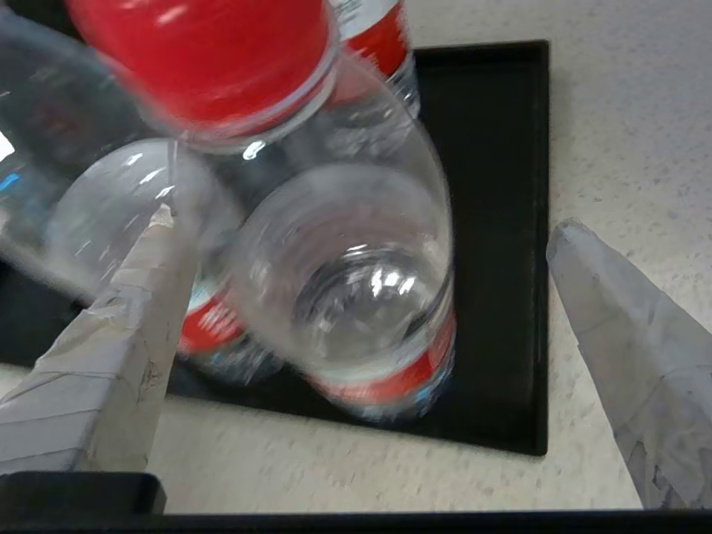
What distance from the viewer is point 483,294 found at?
0.249 m

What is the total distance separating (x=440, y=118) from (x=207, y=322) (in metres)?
0.197

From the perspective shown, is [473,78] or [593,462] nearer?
[593,462]

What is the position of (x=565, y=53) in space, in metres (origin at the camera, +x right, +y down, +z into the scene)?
(0.128, -0.131, 0.296)

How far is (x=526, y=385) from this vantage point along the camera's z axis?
0.227m

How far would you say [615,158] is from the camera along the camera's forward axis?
0.860 feet

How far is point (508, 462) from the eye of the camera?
215mm

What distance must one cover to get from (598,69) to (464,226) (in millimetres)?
127

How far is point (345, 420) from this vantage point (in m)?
0.234

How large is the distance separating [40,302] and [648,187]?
375mm

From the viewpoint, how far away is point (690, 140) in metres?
0.256

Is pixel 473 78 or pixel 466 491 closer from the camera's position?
pixel 466 491

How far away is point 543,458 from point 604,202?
0.441 feet

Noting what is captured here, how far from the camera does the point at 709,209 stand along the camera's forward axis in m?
0.243

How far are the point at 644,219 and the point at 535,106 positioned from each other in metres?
0.091

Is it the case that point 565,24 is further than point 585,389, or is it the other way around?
point 565,24

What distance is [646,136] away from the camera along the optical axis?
262 millimetres

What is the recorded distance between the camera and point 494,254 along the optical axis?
25.7 centimetres

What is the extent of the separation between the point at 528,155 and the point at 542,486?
0.572 ft

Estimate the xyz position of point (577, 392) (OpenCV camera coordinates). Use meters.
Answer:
(0.100, 0.057, 0.220)

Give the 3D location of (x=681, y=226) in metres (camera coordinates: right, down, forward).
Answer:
(0.162, -0.020, 0.243)
